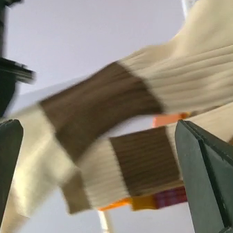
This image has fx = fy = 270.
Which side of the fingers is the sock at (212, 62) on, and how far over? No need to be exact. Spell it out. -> Right by three inches
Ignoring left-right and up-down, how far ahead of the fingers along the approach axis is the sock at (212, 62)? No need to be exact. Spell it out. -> Two inches
